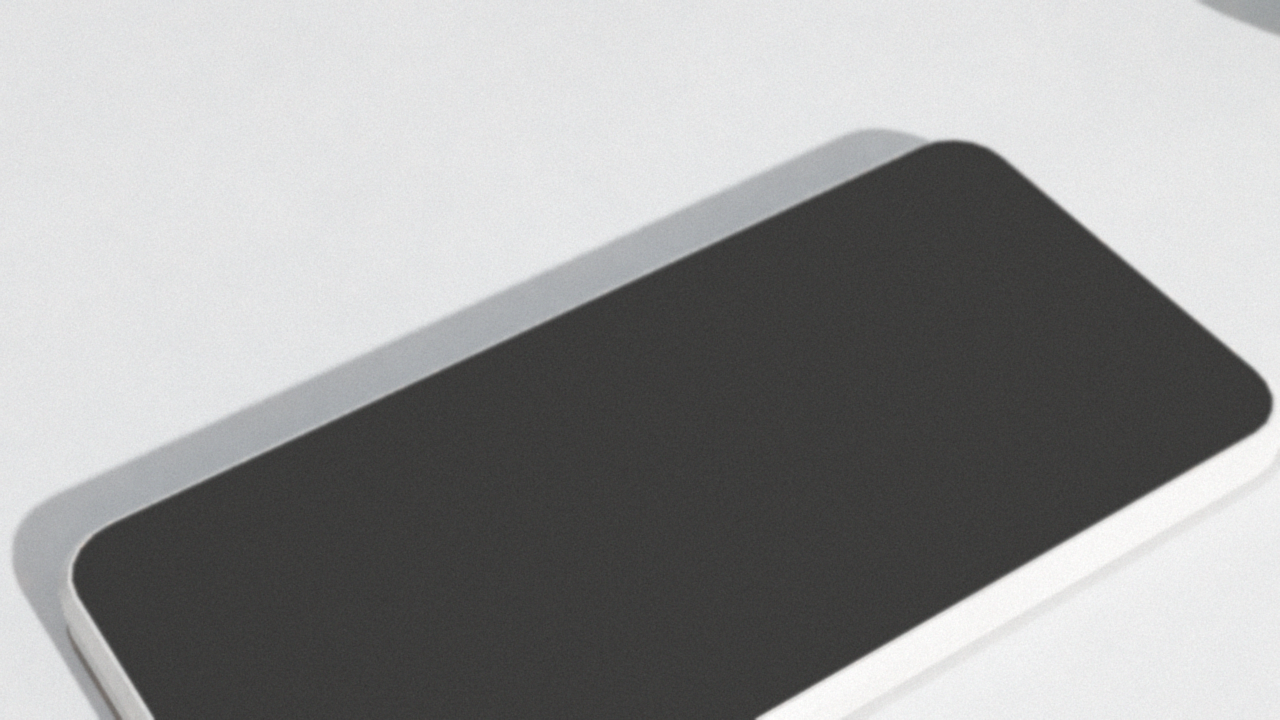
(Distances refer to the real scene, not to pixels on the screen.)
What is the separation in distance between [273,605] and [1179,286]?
5.46 inches

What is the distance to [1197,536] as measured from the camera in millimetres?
291

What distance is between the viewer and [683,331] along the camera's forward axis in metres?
0.305

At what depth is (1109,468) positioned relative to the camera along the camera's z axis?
0.944 feet

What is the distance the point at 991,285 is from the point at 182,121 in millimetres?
128

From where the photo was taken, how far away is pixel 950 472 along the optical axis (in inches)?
11.31

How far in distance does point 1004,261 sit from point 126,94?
14.0 cm

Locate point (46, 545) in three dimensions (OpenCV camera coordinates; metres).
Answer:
(-0.077, 0.024, 0.289)

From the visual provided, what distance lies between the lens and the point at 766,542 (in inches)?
10.99

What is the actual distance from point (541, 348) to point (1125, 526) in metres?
0.081

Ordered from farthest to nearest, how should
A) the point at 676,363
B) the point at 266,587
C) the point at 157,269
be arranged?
the point at 157,269 > the point at 676,363 > the point at 266,587

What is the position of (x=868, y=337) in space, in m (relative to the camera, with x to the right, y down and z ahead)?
(0.031, -0.003, 0.304)

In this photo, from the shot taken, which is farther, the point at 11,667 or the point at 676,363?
the point at 676,363

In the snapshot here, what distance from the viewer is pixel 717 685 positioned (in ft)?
0.867

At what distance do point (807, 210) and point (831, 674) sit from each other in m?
0.082

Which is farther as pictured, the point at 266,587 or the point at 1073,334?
the point at 1073,334

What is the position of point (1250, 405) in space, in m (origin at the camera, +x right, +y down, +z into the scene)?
(0.081, 0.006, 0.295)

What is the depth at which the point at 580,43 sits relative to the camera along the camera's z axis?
362 millimetres

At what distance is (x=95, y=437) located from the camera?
0.302m

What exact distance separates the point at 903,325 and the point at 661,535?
0.163 ft

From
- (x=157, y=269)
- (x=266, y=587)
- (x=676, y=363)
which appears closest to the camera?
(x=266, y=587)

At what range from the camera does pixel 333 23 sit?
1.198ft

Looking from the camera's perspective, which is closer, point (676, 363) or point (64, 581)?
point (64, 581)
